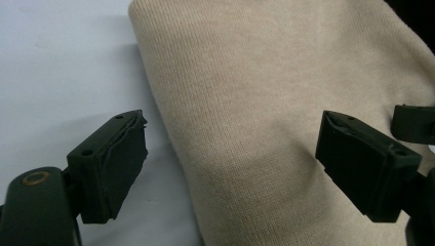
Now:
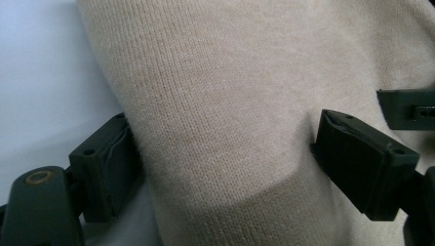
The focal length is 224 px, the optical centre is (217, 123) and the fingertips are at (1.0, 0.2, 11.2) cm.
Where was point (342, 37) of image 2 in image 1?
[349, 69]
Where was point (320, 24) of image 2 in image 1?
[329, 60]
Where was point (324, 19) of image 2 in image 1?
[333, 55]
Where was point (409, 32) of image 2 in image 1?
[406, 64]
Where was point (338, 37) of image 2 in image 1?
[345, 70]
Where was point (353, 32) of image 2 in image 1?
[361, 63]
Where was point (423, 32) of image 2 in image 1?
[417, 65]
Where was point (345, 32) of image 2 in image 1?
[353, 63]
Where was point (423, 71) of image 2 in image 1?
[421, 95]
